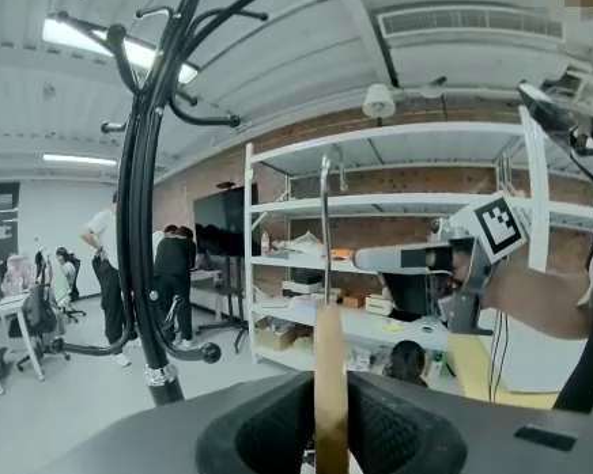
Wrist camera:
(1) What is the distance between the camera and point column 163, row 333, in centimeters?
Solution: approximately 23.8 centimeters
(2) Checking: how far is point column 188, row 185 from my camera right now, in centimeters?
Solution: approximately 349.2 centimeters
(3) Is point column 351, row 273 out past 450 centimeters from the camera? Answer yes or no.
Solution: no
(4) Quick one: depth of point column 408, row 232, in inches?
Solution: approximately 63.4 inches
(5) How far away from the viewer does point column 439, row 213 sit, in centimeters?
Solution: approximately 146.1 centimeters
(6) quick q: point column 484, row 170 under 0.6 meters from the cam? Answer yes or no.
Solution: no
